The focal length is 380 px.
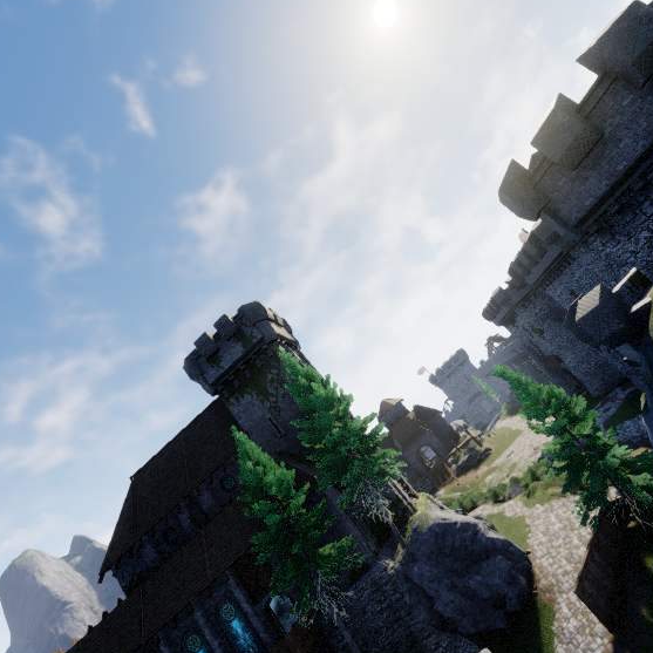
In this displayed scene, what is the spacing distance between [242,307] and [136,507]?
18607 millimetres

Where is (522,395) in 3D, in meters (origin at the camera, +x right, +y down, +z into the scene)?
(11.08, 3.92, 20.62)

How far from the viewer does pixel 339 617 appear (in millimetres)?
21871

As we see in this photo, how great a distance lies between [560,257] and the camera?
30.3 m

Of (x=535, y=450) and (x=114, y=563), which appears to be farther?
(x=535, y=450)

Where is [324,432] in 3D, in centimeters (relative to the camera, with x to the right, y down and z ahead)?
(-10, 627, 2224)

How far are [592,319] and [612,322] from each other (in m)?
0.71

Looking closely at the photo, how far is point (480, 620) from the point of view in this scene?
62.5 ft

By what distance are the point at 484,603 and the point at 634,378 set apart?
87.3 ft

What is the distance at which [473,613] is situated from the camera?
1902 cm

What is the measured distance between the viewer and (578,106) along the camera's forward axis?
39.5 ft

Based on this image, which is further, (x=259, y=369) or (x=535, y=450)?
(x=535, y=450)

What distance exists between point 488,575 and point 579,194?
18.9 metres

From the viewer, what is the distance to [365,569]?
22.5 metres

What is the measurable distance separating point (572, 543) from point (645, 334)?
1400 cm

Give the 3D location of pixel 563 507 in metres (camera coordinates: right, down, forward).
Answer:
(15.32, 11.68, 23.42)

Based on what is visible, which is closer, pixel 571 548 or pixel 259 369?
pixel 571 548

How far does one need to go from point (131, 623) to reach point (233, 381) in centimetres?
1721

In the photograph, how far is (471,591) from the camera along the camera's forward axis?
19.1 meters

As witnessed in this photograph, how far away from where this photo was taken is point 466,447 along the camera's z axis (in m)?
60.3

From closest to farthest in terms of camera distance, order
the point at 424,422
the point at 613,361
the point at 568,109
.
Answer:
the point at 568,109, the point at 613,361, the point at 424,422

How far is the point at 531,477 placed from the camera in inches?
1210

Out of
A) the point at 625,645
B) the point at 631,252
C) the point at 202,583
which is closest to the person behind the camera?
the point at 631,252
